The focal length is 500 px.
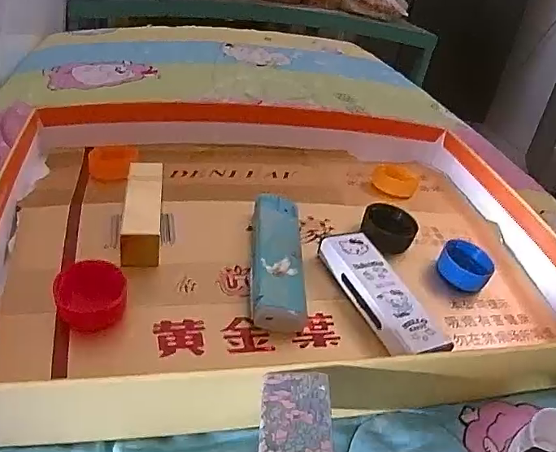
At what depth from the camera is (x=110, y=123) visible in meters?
0.316

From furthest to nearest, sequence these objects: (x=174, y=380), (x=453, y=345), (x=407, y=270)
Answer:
(x=407, y=270) → (x=453, y=345) → (x=174, y=380)

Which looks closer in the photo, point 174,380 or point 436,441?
point 174,380

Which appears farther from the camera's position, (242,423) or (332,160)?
(332,160)

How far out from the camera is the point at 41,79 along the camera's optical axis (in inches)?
18.16

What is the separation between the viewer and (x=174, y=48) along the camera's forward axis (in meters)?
0.599

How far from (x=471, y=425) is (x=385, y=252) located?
0.109 metres

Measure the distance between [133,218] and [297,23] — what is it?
3.058ft

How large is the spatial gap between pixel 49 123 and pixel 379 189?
222 mm

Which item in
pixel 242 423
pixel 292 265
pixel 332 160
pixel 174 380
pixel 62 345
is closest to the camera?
pixel 174 380

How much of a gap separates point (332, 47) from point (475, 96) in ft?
5.706

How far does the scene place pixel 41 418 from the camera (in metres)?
0.132

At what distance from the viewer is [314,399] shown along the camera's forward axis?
12.6 centimetres

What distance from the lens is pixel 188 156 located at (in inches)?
12.77

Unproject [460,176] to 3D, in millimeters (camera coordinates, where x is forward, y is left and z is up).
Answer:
(356, -134, 42)

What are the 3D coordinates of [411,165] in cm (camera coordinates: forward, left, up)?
(37.2, -10.0, 4.9)

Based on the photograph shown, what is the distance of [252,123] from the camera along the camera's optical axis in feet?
1.123

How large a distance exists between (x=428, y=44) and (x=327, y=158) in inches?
35.51

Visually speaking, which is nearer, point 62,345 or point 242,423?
point 242,423

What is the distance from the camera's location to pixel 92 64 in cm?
51.5

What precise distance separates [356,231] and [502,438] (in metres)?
0.136

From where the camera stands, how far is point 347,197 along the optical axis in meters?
0.307

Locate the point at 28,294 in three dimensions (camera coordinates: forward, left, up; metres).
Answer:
(0.195, 0.108, -0.024)
